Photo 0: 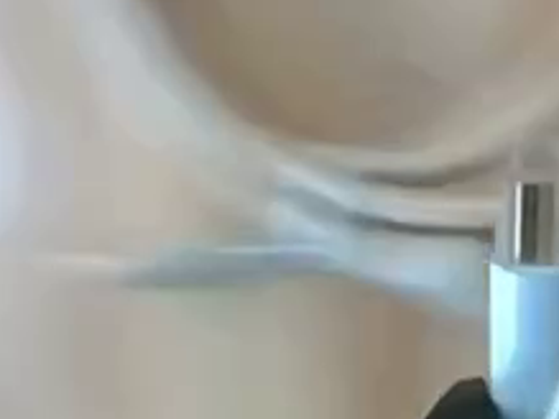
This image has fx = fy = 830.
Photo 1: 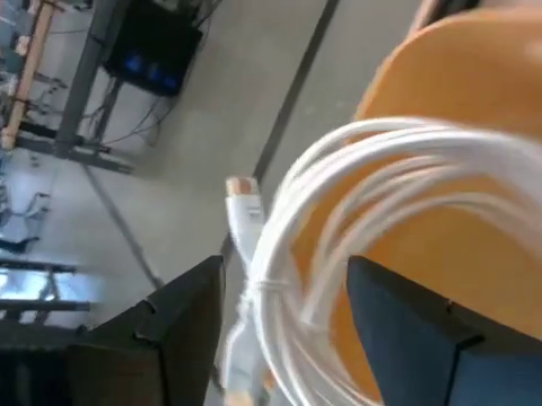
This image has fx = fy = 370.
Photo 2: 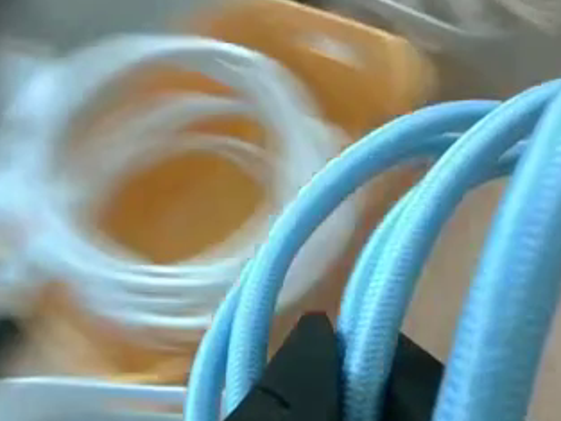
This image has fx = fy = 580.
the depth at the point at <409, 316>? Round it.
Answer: approx. 30 cm
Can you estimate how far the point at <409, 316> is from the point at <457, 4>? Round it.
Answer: approx. 16 cm
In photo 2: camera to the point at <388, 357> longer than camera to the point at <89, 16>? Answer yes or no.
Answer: no
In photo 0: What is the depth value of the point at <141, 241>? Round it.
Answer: approx. 21 cm
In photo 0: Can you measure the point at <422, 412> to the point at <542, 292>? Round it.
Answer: approx. 10 cm
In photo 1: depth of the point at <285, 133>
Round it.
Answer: approx. 182 cm
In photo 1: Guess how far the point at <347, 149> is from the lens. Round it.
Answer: approx. 16 cm
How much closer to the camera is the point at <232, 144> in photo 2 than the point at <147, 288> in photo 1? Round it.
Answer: 212 cm
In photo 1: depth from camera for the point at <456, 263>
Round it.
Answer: approx. 22 cm
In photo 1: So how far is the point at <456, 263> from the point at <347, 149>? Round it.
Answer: approx. 11 cm
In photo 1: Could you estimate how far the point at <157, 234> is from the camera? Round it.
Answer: approx. 251 cm
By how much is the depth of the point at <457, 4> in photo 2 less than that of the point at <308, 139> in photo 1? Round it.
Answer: 139 cm
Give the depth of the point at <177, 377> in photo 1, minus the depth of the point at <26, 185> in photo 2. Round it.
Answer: -20 cm
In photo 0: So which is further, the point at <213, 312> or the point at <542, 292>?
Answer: the point at <213, 312>
